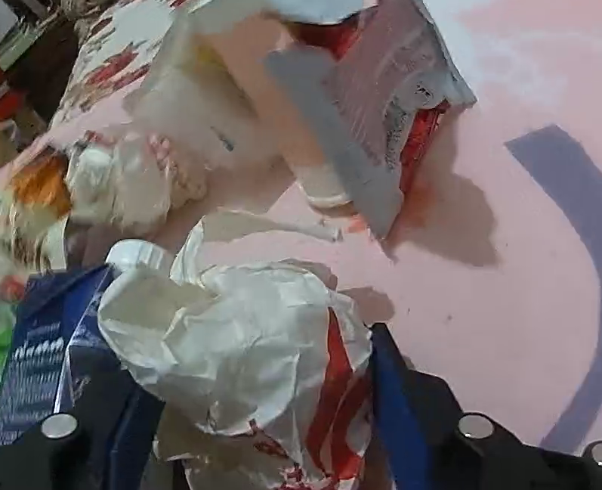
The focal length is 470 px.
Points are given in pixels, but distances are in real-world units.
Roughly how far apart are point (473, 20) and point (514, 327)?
17.9 centimetres

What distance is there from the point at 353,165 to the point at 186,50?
3.35 inches

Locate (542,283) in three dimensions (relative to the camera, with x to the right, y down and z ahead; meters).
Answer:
(0.072, 0.012, 0.125)

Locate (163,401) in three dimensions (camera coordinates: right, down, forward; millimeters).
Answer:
(-26, 30, 84)

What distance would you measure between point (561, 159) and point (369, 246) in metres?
0.077

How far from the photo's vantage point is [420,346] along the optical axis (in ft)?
0.430

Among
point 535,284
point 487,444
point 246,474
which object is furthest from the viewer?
point 535,284

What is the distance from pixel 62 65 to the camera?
1.595 m

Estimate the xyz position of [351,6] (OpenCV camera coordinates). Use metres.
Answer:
(0.012, -0.054, 0.096)

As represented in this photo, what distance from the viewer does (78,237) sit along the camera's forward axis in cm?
19.1

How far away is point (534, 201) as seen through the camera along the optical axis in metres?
0.142

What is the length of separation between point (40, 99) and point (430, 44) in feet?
6.511

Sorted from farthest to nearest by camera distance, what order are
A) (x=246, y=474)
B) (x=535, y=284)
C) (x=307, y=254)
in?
(x=307, y=254), (x=535, y=284), (x=246, y=474)

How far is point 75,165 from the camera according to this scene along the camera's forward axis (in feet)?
0.639

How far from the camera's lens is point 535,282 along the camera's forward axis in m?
0.126

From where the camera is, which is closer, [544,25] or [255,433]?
[255,433]

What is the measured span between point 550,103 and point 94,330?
18.2 centimetres

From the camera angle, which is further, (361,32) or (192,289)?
(361,32)

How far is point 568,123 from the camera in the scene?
0.501ft

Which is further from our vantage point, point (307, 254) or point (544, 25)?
point (544, 25)

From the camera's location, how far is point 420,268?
14.6 cm

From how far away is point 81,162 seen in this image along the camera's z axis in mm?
193

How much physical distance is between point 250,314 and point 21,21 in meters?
2.226
